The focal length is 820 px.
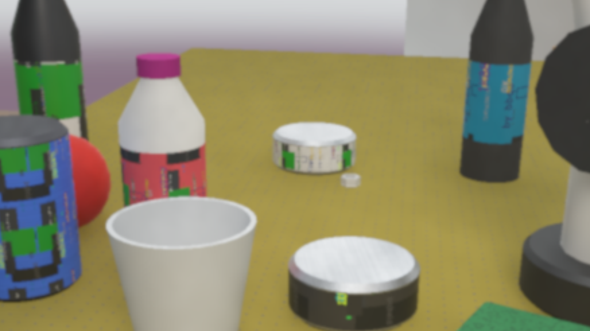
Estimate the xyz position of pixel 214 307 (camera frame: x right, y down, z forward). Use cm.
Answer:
(-4.5, 7.9, 45.3)

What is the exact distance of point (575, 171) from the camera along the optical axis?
0.518 m

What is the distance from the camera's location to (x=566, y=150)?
496mm

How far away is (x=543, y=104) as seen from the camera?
50.1 cm

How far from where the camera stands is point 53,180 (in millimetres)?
527

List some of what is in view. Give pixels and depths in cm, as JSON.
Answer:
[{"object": "can", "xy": [314, 148], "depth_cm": 80.1}, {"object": "bottle", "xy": [499, 70], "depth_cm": 76.3}]

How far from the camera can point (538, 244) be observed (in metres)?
0.547

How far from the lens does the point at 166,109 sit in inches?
21.95

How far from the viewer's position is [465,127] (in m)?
0.802

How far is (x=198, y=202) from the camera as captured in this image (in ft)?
1.662
